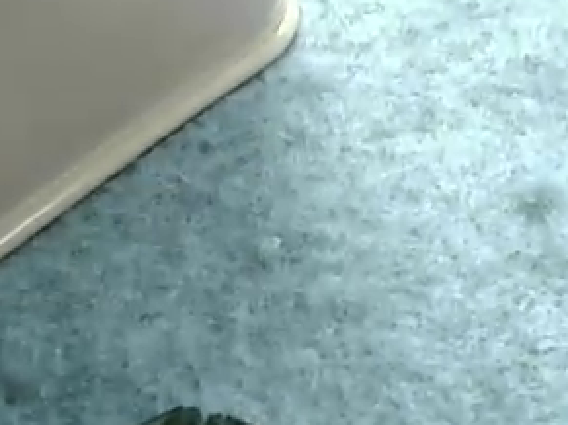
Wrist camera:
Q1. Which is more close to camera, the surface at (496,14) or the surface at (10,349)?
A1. the surface at (10,349)

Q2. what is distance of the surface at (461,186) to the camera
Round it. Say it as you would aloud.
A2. nineteen centimetres

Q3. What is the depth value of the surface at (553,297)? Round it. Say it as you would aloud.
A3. eighteen centimetres

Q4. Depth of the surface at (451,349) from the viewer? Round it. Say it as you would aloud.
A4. seventeen centimetres

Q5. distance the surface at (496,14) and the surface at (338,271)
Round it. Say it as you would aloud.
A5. seven centimetres

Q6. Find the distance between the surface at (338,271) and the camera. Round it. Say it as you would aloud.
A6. eighteen centimetres

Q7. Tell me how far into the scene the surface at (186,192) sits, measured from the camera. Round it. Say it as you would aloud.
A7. eighteen centimetres

